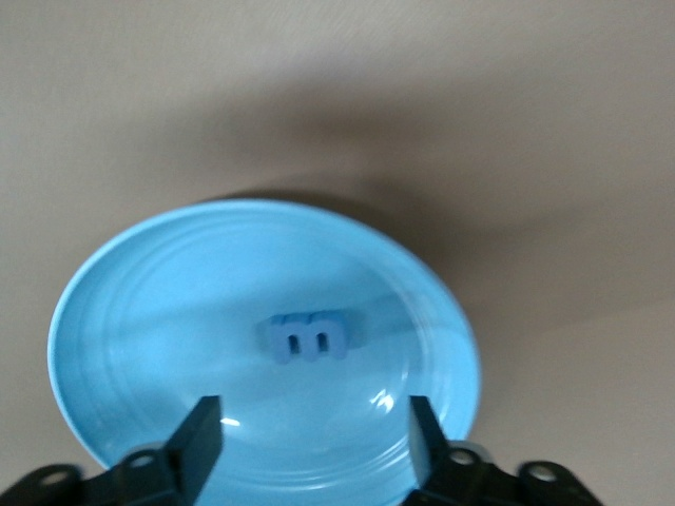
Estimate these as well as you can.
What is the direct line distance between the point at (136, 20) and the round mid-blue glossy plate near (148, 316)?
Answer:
0.123 m.
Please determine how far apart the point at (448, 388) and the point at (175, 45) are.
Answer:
0.187 m.
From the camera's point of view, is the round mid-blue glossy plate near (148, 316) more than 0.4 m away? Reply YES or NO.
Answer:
NO.
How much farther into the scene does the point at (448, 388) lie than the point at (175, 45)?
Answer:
0.048 m.
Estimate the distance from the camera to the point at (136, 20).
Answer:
0.145 m.
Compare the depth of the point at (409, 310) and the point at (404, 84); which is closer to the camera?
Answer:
The point at (404, 84).
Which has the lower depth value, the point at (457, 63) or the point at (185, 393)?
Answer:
The point at (457, 63).
